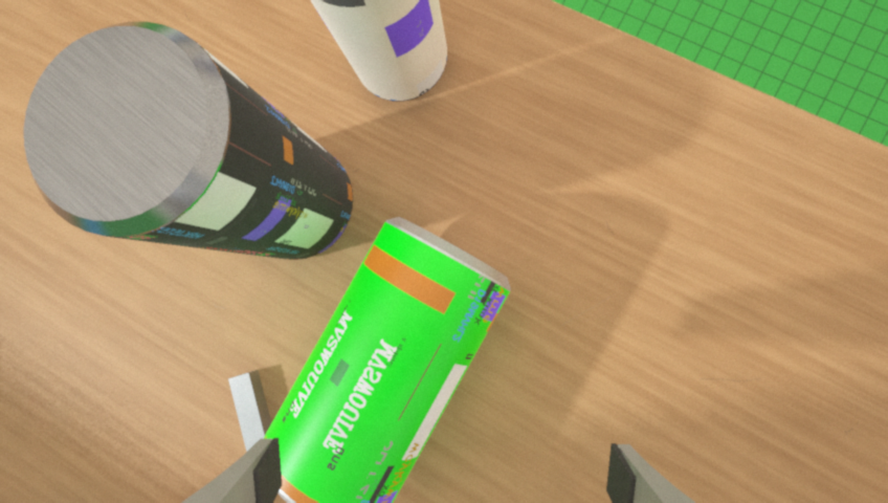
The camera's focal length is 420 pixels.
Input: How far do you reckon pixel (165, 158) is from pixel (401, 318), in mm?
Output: 93
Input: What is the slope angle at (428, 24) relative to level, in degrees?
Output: 90
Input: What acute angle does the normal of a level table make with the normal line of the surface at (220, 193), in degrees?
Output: 90
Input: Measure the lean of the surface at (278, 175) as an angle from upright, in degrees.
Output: 0
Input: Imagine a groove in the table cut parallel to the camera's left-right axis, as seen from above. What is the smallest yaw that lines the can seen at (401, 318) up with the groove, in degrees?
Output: 61
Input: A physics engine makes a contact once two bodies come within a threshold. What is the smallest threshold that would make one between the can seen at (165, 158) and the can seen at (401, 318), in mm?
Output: 28
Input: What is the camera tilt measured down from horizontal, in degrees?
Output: 82
